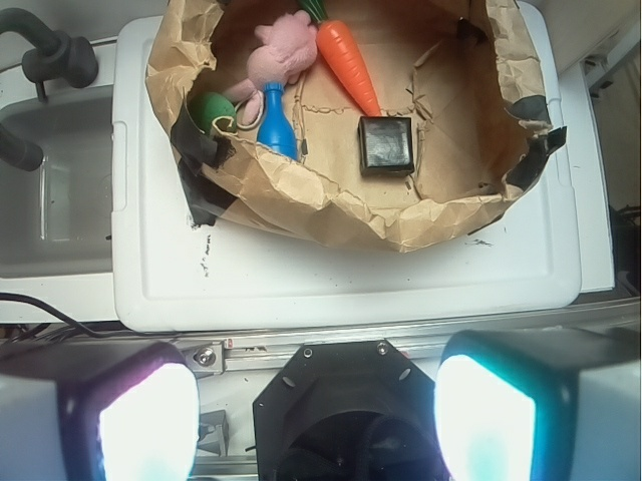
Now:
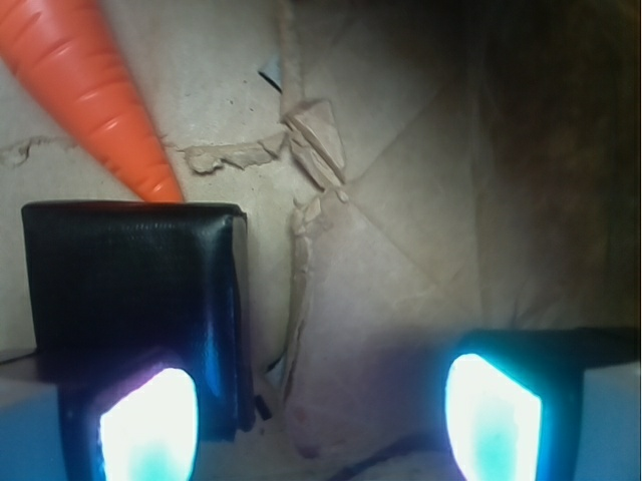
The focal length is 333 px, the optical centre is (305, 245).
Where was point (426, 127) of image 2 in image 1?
[456, 102]
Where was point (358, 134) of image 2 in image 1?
[435, 105]
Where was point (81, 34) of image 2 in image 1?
[366, 82]
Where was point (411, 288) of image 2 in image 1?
[454, 148]
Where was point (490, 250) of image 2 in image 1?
[481, 137]
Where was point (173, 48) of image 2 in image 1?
[381, 85]
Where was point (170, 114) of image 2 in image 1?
[381, 102]
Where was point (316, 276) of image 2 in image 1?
[424, 145]
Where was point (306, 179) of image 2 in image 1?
[420, 118]
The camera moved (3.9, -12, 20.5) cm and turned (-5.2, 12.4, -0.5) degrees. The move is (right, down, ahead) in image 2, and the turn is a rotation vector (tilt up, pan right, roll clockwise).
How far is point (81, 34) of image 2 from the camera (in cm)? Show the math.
Same point in image 1: (366, 82)
Lens distortion: too large to triangulate
Depth by eye ≈ 6.1 cm
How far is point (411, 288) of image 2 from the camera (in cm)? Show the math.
Same point in image 1: (454, 148)
Lens distortion: small
Corrected for the turn = (454, 148) rotated by (5.2, -12.4, 0.5) degrees = (378, 123)
Parallax in y = 123 − 288 = -165 px
Pixels from centre = 123 − 245 = -122 px
Depth = (focal length × move down − pixels from centre × move ahead) ÷ parallax = (333 × (-12) − (-122) × 20.5) ÷ (-165) = (-3996 − (-2501)) ÷ (-165) = -1495 ÷ (-165) = 9.1 cm
